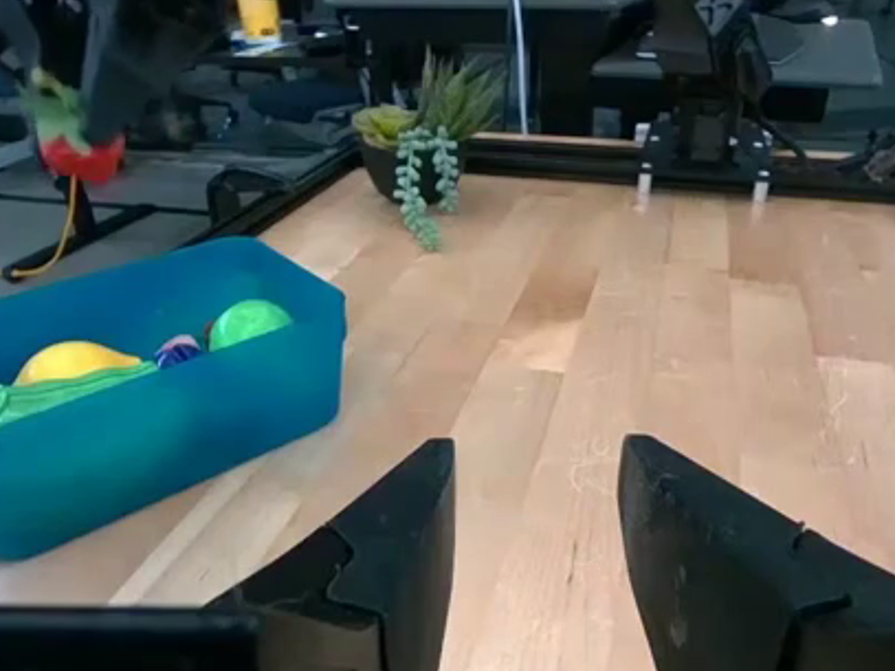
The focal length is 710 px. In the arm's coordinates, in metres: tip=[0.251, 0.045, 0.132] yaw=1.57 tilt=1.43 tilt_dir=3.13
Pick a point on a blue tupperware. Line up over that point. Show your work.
Blue tupperware: pixel (42, 478)
Where the gripper would land: below the image
Gap right in the image ≈ -0.176 m
Gap up in the image ≈ 0.135 m
Image right, in the arm's axes = (cos(yaw), sin(yaw)) = (cos(1.57), sin(1.57)) = (0.001, 1.000)
Image up, in the arm's axes = (-sin(yaw), cos(yaw)) = (-1.000, 0.001)
Move = gap right · image right + gap up · image up = -0.176 · (0.001, 1.000) + 0.135 · (-1.000, 0.001) = (-0.135, -0.176) m
Target = tip + move = (0.251, 0.045) + (-0.135, -0.176) = (0.116, -0.131) m
Length of the move = √((-0.135)² + (-0.176)²) = 0.222 m
Lined up already (within 0.02 m)? 0.222 ≥ 0.02, so no
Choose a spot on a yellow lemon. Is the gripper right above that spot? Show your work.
Yellow lemon: pixel (71, 357)
Where the gripper would land: below the image
Gap right in the image ≈ -0.203 m
Gap up in the image ≈ 0.219 m
Image right, in the arm's axes = (cos(yaw), sin(yaw)) = (cos(1.57), sin(1.57)) = (0.001, 1.000)
Image up, in the arm's axes = (-sin(yaw), cos(yaw)) = (-1.000, 0.001)
Move = gap right · image right + gap up · image up = -0.203 · (0.001, 1.000) + 0.219 · (-1.000, 0.001) = (-0.219, -0.203) m
Target = tip + move = (0.251, 0.045) + (-0.219, -0.203) = (0.032, -0.158) m
Length of the move = √((-0.219)² + (-0.203)²) = 0.299 m
Lined up (within 0.02 m)? 0.299 ≥ 0.02, so no
